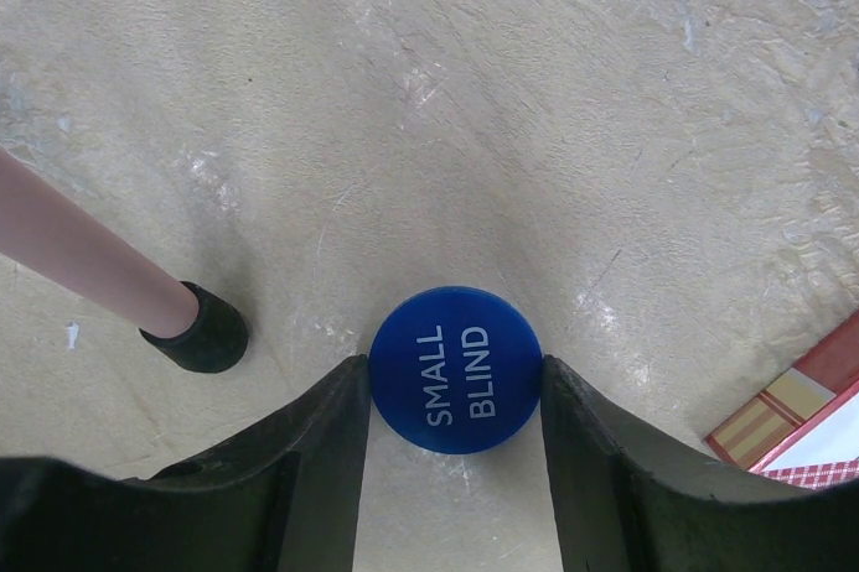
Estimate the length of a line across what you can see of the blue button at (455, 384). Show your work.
Actual size ≈ 4.5 cm
Opposite edges: (455, 287), (455, 453)
Size in the image = 453 − 287 = 166 px
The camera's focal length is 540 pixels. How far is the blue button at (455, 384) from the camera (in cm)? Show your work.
Distance from the camera = focal length × actual size / size in the image = 540 × 4.5 / 166 = 14.6 cm
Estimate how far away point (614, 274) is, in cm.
14.5
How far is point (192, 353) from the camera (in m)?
0.131
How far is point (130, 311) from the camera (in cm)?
10.9
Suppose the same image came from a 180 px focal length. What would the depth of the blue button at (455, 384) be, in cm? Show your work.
Distance from the camera = focal length × actual size / size in the image = 180 × 4.5 / 166 = 4.9 cm
